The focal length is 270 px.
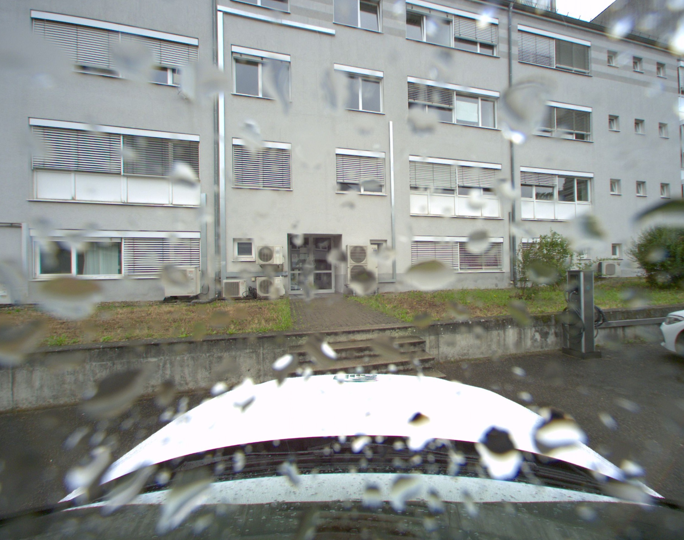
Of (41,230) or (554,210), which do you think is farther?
(554,210)

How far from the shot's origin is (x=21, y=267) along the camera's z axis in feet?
25.6

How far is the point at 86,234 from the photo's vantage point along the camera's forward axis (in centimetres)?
811

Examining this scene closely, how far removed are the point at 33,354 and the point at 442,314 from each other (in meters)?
5.72

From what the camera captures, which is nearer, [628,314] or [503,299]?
[628,314]

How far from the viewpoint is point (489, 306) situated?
573cm

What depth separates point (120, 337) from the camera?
3.84 meters

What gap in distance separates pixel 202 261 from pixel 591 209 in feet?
55.0

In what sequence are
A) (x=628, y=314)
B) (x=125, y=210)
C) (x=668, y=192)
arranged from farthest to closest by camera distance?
(x=668, y=192) > (x=125, y=210) > (x=628, y=314)

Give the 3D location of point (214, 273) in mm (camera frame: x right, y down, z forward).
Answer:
(-4069, 123, 8752)

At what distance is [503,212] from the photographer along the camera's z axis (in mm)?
11079

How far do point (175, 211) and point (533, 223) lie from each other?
13807mm

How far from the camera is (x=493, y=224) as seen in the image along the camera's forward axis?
1096 centimetres

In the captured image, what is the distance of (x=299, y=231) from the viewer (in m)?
9.32

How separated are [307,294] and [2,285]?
8203 millimetres

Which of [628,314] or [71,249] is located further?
[71,249]

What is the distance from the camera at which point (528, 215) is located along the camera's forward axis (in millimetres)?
11513

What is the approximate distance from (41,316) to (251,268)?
4.67 metres

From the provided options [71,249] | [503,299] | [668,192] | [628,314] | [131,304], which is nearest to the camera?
[628,314]

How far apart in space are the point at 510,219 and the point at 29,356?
13.6m

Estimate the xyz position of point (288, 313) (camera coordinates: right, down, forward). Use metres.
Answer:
(-1.01, 0.82, 5.17)

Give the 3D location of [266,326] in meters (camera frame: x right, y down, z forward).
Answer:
(-1.19, 0.88, 4.30)

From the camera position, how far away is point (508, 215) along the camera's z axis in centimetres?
1109
